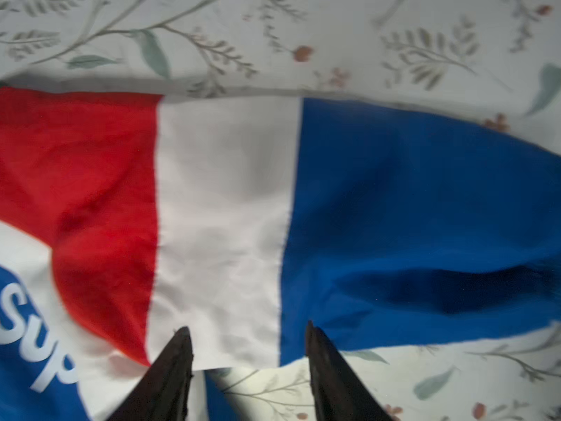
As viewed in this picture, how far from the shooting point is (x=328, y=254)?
0.429 ft

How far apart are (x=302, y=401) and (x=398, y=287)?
0.361ft

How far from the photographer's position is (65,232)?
0.144m

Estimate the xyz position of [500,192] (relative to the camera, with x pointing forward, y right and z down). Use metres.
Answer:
(0.127, 0.105, -0.008)

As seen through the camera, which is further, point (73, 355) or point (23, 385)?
point (23, 385)

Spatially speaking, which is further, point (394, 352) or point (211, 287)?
point (394, 352)

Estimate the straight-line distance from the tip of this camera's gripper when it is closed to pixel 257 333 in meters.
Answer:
0.052

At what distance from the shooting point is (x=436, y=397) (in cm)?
17.3

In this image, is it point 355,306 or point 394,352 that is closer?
point 355,306

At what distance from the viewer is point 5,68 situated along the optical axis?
15.2cm

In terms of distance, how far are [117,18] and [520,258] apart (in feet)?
0.876

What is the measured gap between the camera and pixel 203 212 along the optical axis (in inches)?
5.51

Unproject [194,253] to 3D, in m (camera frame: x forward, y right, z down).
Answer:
(0.146, -0.055, 0.026)

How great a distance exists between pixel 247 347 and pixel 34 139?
18.3 centimetres

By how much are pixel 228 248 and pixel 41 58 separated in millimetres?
188

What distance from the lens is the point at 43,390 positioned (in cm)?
16.3

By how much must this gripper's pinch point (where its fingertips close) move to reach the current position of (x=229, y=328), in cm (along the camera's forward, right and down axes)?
(5.1, -2.2, 1.9)

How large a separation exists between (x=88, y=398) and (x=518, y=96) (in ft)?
1.027

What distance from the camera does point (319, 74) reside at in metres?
0.150

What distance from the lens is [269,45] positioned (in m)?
0.148

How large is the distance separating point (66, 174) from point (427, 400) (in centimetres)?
27.8

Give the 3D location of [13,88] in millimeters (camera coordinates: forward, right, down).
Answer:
(138, -180, -77)

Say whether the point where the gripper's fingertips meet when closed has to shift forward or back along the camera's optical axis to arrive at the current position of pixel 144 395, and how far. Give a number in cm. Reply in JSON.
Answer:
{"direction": "back", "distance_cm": 3.8}

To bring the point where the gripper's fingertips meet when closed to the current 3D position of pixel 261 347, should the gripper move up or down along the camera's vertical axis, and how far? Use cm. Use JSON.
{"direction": "down", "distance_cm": 2.7}

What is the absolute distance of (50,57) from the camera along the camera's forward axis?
151mm
